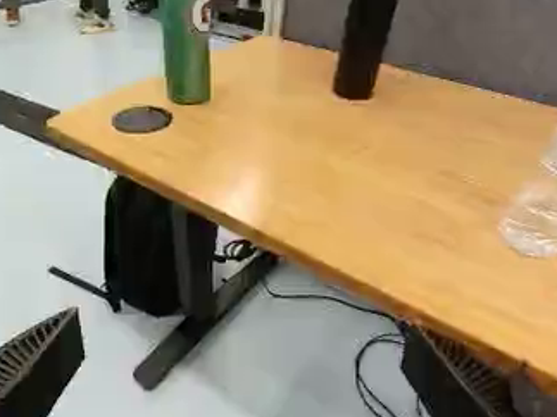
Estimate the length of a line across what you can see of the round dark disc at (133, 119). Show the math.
Actual span ~ 8.7 cm
Opposite edges: (112, 119), (171, 119)
Span in the image = 171 - 112 = 59 px
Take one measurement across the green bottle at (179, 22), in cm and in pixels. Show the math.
Actual span ~ 6.7 cm
Opposite edges: (162, 24), (209, 21)
Span in the image = sqrt((209 - 162)**2 + (24 - 21)**2) = 47 px
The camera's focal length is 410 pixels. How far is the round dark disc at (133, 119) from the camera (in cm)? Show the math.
Depth = focal length * actual span / span in the image = 410 * 8.7 / 59 = 60.5 cm
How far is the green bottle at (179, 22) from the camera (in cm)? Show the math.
Depth = focal length * actual span / span in the image = 410 * 6.7 / 47 = 58.4 cm
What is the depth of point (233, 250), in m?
1.357
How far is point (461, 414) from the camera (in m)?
0.136
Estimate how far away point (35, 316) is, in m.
1.163
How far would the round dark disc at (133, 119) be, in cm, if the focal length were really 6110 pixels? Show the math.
Depth = focal length * actual span / span in the image = 6110 * 8.7 / 59 = 901.0 cm
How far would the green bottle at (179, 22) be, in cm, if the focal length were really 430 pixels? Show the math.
Depth = focal length * actual span / span in the image = 430 * 6.7 / 47 = 61.3 cm
